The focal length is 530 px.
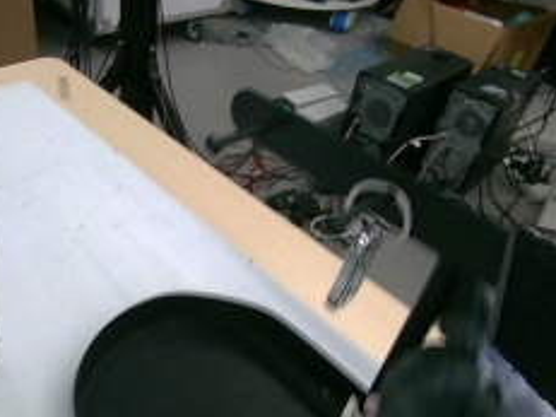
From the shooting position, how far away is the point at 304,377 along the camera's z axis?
350 mm

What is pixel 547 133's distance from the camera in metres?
2.212

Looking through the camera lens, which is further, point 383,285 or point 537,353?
point 383,285

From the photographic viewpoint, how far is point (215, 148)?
22.1 cm

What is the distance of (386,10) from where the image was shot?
3139mm

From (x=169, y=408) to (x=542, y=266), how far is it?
0.281 m

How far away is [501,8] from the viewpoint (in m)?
2.523

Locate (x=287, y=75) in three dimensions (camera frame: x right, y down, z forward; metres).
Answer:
(0.031, -0.585, 2.376)

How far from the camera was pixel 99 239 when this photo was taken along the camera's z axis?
0.423 m

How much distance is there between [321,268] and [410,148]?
51.15 inches

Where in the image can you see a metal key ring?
[359, 261]

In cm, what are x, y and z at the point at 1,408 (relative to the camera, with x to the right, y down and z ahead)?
(-16.9, 12.3, 29.3)

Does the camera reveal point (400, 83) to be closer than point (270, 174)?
Yes

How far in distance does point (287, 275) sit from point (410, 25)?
2.421m

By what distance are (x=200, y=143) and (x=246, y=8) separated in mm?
1357

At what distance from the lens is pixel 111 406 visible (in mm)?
312

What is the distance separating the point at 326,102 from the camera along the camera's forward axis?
1.830 m

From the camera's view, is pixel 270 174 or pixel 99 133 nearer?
pixel 99 133
